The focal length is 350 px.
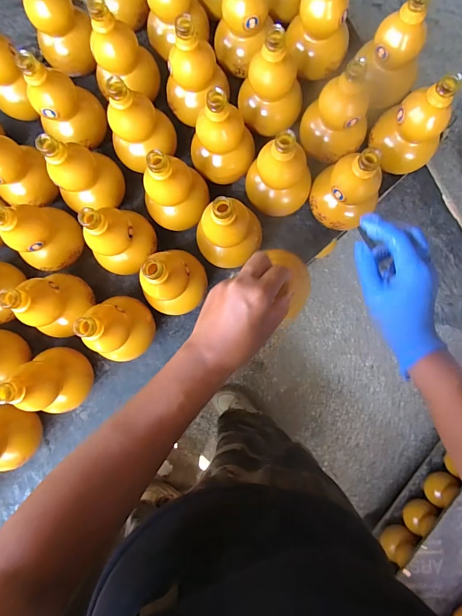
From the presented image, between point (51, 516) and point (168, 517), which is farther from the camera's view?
point (168, 517)

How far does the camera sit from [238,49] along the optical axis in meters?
0.575

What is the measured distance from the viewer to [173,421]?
0.303 metres

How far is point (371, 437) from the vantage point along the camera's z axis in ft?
4.037

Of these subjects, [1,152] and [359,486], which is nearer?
[1,152]

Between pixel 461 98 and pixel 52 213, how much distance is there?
4.502 ft

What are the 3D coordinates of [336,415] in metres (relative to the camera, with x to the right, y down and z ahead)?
(0.370, 0.378, 1.246)

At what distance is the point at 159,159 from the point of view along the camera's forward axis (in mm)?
458

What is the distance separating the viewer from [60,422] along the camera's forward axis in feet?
1.982

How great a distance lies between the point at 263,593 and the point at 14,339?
51.5cm

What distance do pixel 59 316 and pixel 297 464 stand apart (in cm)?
41.4

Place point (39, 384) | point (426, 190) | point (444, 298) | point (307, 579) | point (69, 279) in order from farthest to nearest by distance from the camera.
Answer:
point (444, 298)
point (426, 190)
point (69, 279)
point (39, 384)
point (307, 579)

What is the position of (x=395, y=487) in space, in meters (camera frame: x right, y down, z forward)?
(0.564, 0.616, 1.215)

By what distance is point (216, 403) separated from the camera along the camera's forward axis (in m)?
1.225

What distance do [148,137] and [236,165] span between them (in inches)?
5.65

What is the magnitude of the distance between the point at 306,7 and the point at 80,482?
65.3 centimetres

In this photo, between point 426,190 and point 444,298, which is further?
point 444,298

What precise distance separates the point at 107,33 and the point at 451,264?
77.0 cm

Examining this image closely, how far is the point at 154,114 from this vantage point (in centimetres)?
52.3

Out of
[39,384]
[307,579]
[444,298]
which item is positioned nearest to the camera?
[307,579]

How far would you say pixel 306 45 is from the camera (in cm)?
56.4

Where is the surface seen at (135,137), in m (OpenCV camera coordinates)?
(-0.144, -0.256, 0.532)

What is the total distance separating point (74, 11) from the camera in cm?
55.2
